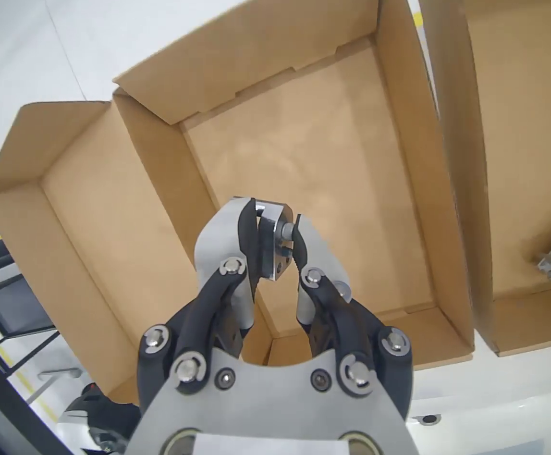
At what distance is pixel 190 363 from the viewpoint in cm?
6.1

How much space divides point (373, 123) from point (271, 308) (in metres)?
0.236

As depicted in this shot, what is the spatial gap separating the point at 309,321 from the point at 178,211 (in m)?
0.159

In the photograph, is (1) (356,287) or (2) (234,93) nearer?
(2) (234,93)

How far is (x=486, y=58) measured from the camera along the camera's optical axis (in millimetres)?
183

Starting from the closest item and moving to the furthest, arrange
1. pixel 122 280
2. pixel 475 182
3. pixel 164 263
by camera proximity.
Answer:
1. pixel 475 182
2. pixel 164 263
3. pixel 122 280

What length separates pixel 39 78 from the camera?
269 mm

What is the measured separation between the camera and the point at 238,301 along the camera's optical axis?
0.306ft

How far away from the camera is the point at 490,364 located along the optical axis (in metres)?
0.280

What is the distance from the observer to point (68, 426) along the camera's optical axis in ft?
3.381

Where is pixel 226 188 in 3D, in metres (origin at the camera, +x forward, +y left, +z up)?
(0.246, 0.052, 0.042)

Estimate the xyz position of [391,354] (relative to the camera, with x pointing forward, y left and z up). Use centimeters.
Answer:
(7.0, -3.5, -3.8)

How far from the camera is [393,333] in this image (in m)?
0.077

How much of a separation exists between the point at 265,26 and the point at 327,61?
7.3cm

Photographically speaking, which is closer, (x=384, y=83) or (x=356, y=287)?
(x=384, y=83)

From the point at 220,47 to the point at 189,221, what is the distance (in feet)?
0.465

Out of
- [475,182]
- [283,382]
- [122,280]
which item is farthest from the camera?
[122,280]

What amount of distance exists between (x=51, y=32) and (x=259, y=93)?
31.1cm

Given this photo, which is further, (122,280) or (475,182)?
(122,280)

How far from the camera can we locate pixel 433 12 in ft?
0.543

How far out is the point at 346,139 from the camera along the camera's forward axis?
0.705 feet

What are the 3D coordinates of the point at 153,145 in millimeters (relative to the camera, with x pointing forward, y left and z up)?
(191, 107, 72)

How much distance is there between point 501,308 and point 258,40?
0.344 meters
